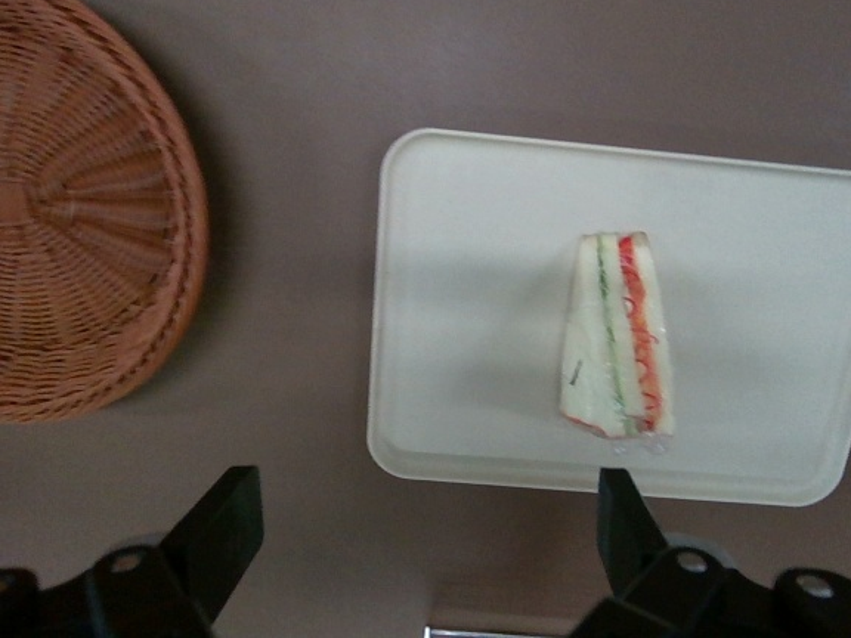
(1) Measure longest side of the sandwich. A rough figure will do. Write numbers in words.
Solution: Fourteen centimetres
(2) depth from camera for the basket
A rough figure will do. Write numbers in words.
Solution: Thirty-nine centimetres
